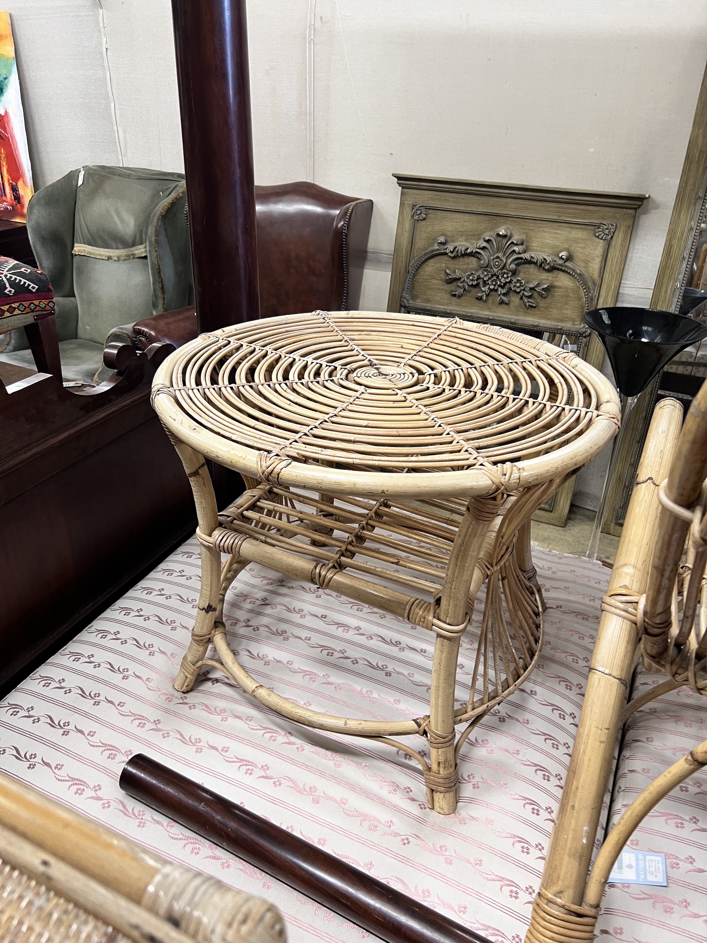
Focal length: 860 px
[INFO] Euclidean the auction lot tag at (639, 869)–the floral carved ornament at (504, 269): 1.32 meters
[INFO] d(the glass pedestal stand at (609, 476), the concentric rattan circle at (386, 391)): 0.87 meters
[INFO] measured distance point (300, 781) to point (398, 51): 1.62 meters
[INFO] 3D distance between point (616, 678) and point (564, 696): 0.48 meters
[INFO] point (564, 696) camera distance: 1.38 meters
